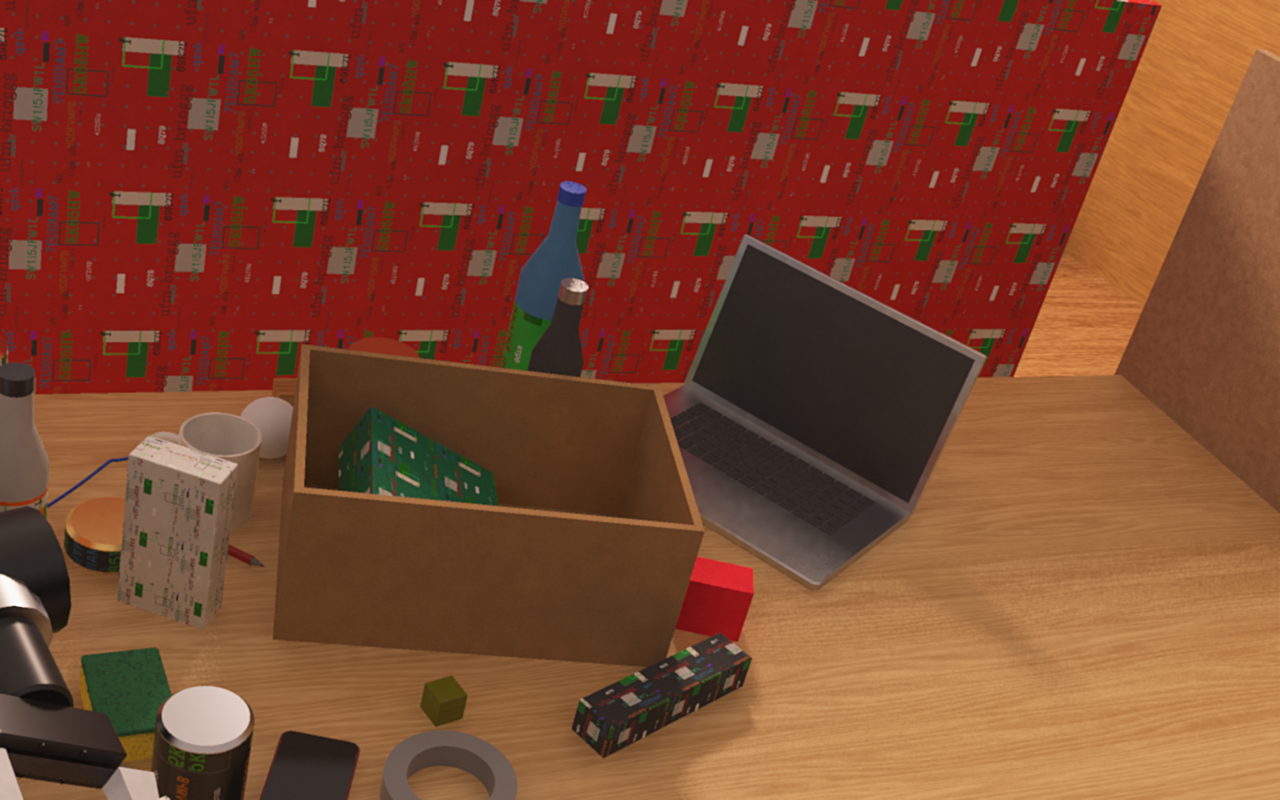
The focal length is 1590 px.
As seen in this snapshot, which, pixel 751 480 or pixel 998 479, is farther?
pixel 998 479

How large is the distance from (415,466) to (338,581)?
0.589ft

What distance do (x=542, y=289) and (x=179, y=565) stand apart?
550mm

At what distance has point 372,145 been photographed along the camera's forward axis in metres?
1.984

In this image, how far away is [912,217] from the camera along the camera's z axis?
2392mm

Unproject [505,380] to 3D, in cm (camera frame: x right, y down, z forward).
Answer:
(-14.1, -2.0, 167.0)

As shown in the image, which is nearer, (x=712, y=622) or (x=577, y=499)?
(x=712, y=622)

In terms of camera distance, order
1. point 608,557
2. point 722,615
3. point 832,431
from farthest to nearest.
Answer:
point 832,431
point 722,615
point 608,557

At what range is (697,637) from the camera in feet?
5.364

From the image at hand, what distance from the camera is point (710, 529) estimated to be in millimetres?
1809

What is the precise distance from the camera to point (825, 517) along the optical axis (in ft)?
6.107

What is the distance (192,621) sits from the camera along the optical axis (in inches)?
58.06

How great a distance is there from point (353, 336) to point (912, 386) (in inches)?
29.40

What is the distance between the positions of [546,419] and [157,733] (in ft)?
1.978

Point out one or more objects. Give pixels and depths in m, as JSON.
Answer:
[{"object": "sponge", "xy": [126, 694], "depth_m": 1.335}, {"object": "block", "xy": [717, 599], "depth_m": 1.617}]

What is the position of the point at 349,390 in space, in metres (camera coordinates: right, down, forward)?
(-0.301, -0.010, 1.648)

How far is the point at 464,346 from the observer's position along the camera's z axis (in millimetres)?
2205

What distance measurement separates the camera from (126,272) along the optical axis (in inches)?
76.76
